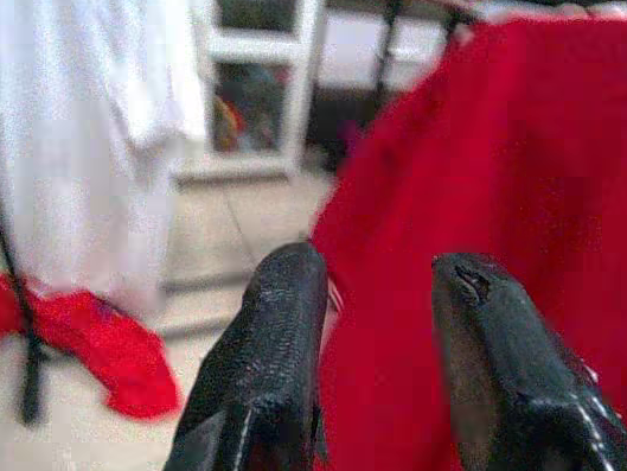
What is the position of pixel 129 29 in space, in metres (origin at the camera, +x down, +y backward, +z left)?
(-0.271, -0.639, 0.241)

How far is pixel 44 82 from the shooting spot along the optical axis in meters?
0.72

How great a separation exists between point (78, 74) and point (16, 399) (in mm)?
560

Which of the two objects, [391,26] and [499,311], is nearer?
[499,311]

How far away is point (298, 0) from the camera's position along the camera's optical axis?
1227 mm

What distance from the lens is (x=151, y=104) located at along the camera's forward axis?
686 millimetres

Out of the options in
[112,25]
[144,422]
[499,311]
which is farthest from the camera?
[144,422]

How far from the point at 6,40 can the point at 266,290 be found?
0.80 meters

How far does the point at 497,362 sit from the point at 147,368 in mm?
920

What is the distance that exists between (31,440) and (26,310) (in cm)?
23.7

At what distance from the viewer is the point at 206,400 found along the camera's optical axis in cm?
6.1

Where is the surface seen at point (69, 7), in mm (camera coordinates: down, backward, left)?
(-303, -651, 325)

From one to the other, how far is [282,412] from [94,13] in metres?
0.72

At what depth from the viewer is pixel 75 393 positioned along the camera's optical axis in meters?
0.86

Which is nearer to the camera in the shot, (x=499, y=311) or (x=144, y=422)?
(x=499, y=311)

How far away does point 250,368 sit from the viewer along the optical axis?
0.06m

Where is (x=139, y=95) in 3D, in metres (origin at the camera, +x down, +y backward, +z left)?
(-0.196, -0.685, 0.244)

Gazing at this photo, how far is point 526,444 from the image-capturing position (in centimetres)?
5.8

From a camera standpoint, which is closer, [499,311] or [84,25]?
[499,311]

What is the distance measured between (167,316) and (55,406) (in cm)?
25.2

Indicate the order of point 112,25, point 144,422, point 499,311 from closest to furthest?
point 499,311, point 112,25, point 144,422

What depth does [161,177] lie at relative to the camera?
2.621 feet

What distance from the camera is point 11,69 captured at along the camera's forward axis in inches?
28.11
